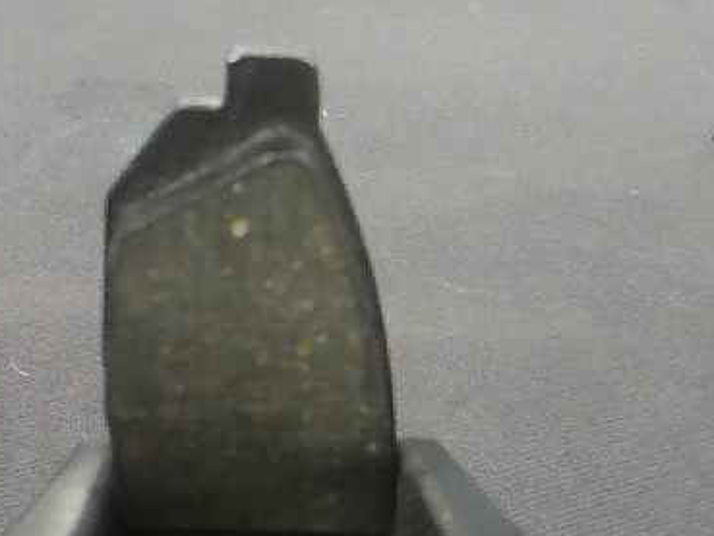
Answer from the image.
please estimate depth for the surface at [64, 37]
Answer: 58.5 centimetres
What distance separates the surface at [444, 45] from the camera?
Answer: 64.8 centimetres
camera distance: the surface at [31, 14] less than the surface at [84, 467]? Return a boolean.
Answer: false
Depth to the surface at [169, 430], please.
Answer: 11.2 centimetres
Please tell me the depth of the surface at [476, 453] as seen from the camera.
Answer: 40.6 centimetres
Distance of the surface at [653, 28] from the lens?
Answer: 70.9 centimetres
